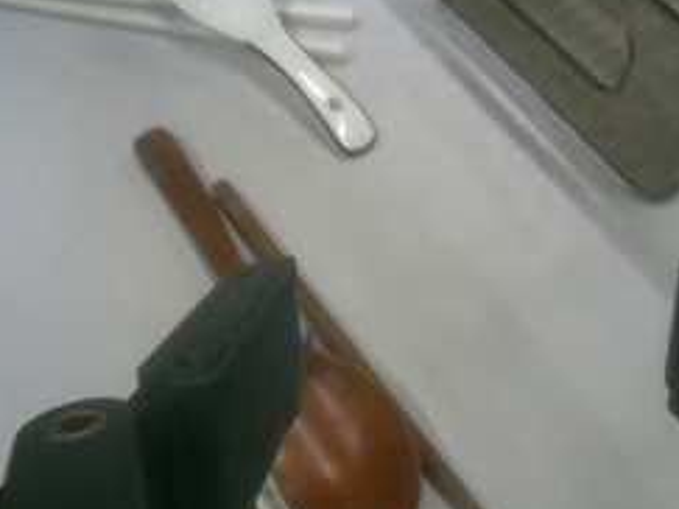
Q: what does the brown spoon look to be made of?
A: wood
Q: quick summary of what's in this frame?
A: A dark gripper over a brown wooden spoon and a thin wooden stick on a white surface, with a white spoon, white sticks and a greyish see-through plastic item further back.
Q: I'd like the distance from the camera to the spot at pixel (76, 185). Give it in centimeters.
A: 25.7 cm
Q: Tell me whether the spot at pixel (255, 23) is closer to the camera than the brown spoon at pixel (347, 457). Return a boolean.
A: false
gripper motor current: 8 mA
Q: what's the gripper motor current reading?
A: 8 mA
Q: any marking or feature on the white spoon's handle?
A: a small round hole near the end
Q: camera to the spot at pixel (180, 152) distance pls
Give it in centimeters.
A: 25.2 cm
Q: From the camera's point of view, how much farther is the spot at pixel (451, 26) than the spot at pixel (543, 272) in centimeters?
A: 6.3 cm
